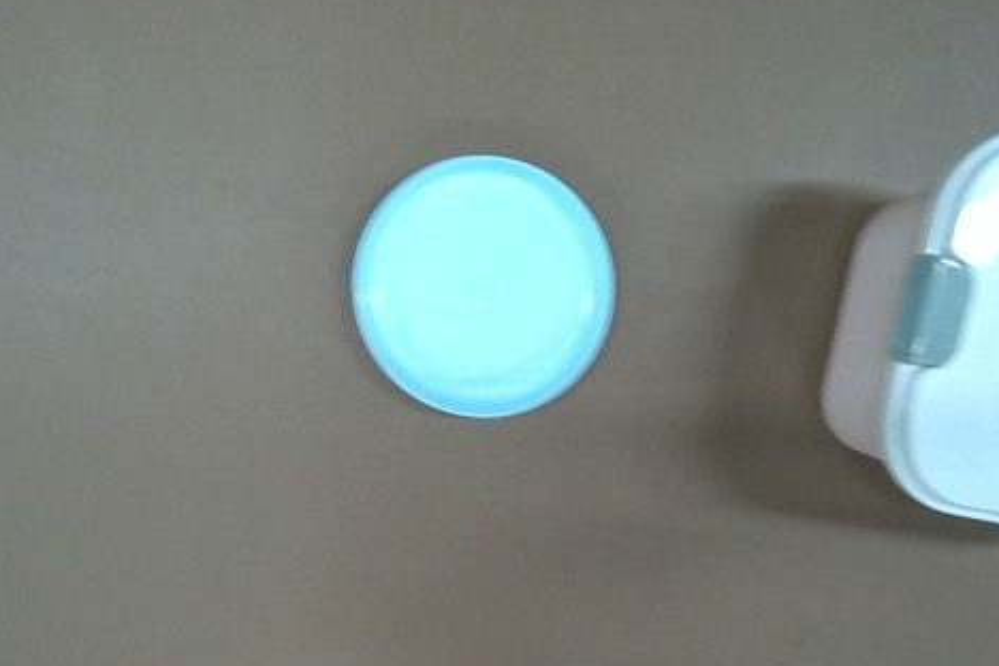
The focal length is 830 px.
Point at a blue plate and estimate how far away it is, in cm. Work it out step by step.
Position in the image: (481, 278)
Opposite edges: (483, 156), (483, 417)
Size in the image = 417 - 156 = 261 px
Real size ≈ 18.6 cm
Distance from the camera = focal length * real size / size in the image = 830 * 18.6 / 261 = 59.1 cm
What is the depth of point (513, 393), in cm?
62.2
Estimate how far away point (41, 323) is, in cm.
58.6
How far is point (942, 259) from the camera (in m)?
0.49
